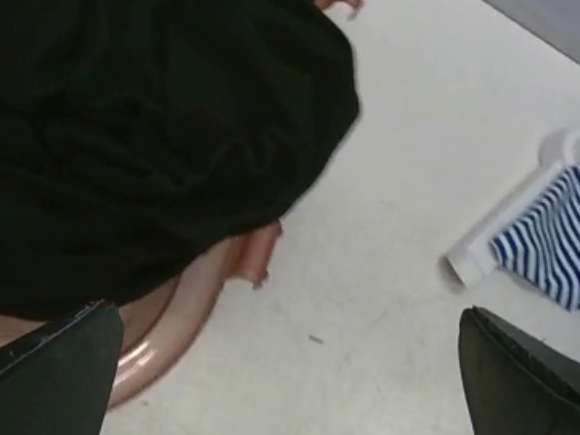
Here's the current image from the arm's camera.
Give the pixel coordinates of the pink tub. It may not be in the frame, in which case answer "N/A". column 164, row 323
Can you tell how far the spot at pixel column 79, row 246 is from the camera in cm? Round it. I'd estimate 28 centimetres.
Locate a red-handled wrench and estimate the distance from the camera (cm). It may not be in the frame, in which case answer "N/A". N/A
